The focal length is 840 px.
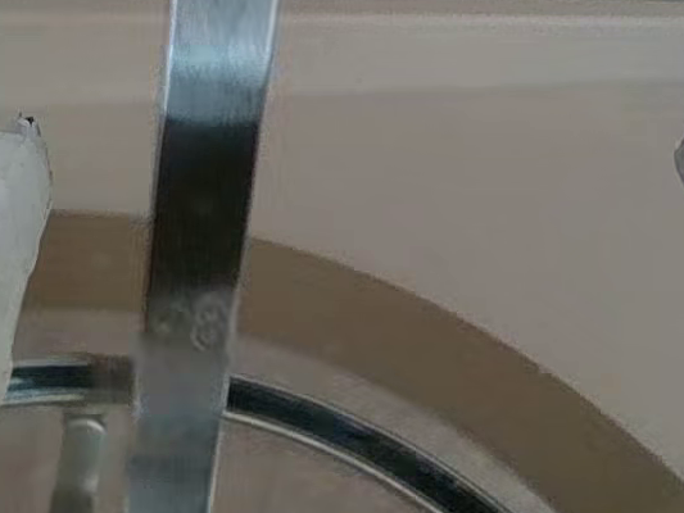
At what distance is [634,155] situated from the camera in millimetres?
291

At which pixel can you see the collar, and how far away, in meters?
(370,318), 0.196 meters

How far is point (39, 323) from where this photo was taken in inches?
6.59

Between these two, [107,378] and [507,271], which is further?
[507,271]

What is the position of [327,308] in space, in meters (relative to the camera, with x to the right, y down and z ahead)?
(-0.004, 0.012, 0.194)

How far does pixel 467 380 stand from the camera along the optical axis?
192 millimetres

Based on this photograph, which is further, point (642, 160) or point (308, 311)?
point (642, 160)

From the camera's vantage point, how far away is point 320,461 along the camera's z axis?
17.4cm

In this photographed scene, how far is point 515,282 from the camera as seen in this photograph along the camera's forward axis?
0.756 ft

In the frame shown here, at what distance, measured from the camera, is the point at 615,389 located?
214 millimetres

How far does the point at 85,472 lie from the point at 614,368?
13.3cm

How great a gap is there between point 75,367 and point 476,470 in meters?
0.084

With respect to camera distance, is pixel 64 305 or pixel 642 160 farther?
pixel 642 160

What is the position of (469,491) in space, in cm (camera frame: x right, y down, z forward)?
(2.5, 4.7, 17.4)

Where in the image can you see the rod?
[217, 166]

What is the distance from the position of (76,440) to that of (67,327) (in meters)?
0.023

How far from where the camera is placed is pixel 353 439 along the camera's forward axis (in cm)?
17.6

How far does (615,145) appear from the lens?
292mm
